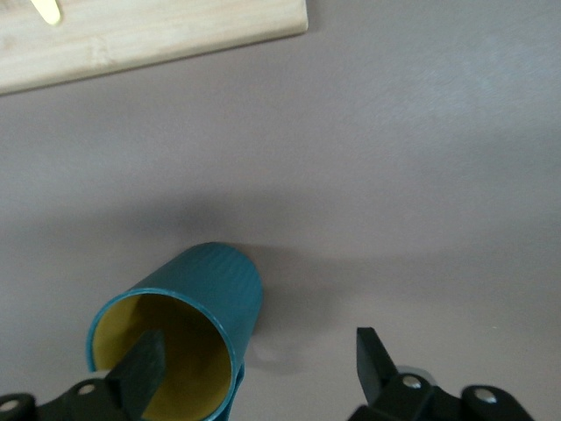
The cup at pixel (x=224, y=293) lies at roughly 19 centimetres from the camera.
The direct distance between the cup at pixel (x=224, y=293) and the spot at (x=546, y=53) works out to 24 centimetres.
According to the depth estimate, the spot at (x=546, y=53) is 21 centimetres from the camera.
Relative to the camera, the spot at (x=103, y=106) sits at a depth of 24 centimetres.
